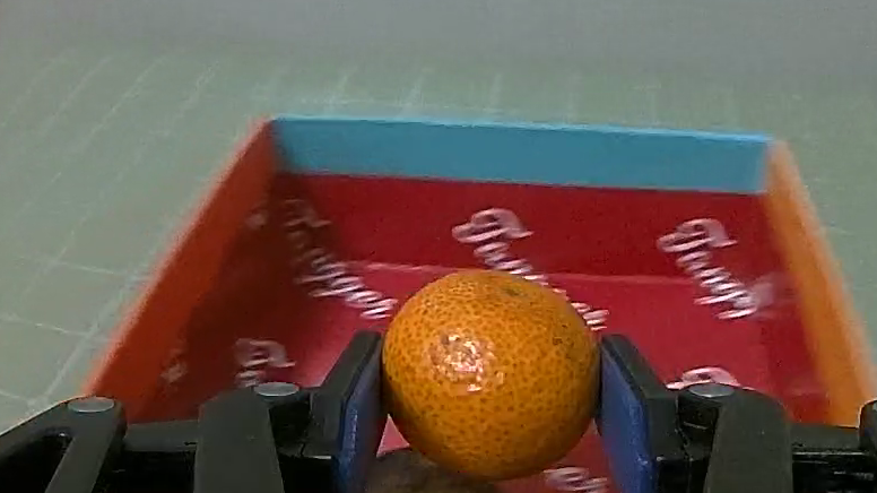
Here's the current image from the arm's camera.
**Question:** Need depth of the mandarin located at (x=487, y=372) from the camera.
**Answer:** Close to 0.131 m.

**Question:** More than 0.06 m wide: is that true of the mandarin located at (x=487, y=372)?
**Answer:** no

